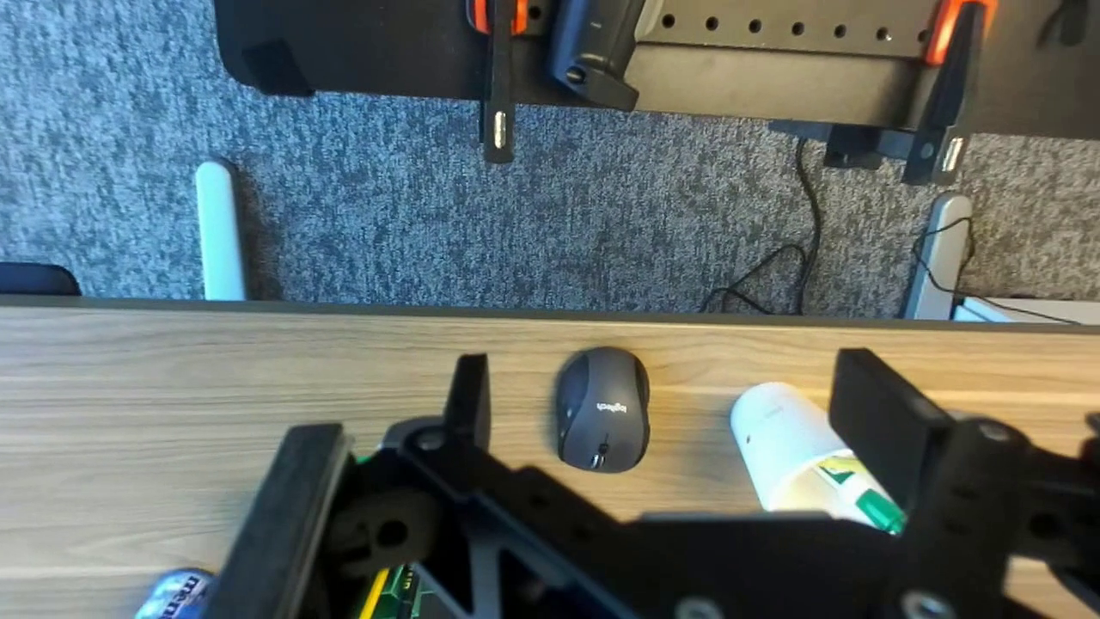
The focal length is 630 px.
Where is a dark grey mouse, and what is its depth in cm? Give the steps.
Location: (601, 402)
Edge pixels: (602, 347), (602, 472)
Size in pixels = 472 − 347 = 125 px
Real size ≈ 9.0 cm
Distance = focal length × real size ÷ size in pixels = 630 × 9.0 ÷ 125 = 45.4 cm
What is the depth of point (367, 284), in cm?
123.2
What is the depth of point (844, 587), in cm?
8.2
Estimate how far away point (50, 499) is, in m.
0.475
